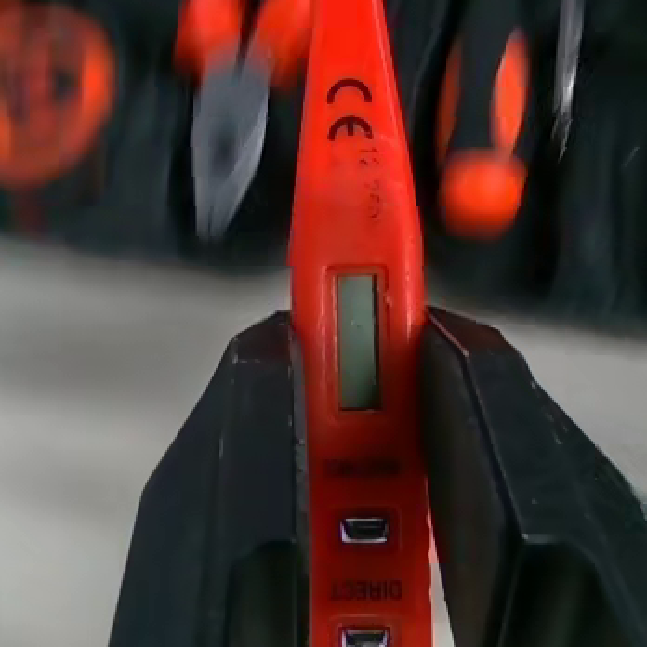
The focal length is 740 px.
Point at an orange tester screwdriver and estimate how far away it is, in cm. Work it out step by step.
Location: (357, 225)
Opposite edges: (293, 275), (423, 270)
Size in pixels = √((423 - 293)² + (275 - 270)²) = 130 px
Physical size ≈ 1.6 cm
Distance = focal length × physical size / size in pixels = 740 × 1.6 / 130 = 9.1 cm
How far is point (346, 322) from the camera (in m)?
0.091
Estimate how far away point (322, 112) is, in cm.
9.5
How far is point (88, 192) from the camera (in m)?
0.198
